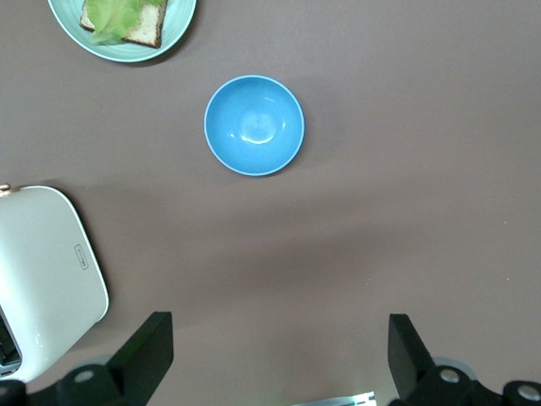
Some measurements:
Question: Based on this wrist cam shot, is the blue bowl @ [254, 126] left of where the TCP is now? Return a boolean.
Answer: True

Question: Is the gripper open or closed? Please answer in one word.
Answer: Open

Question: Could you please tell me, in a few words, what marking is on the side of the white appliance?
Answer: A small rounded rectangular outline

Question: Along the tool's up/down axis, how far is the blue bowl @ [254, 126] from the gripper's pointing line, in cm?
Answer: Up by 11.2 centimetres

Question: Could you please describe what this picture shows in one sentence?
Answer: A robot gripper's two black fingers reach over a grey-brown surface holding a blue bowl, a pale green dish with bread and lettuce, and a white appliance that looks like a toaster.

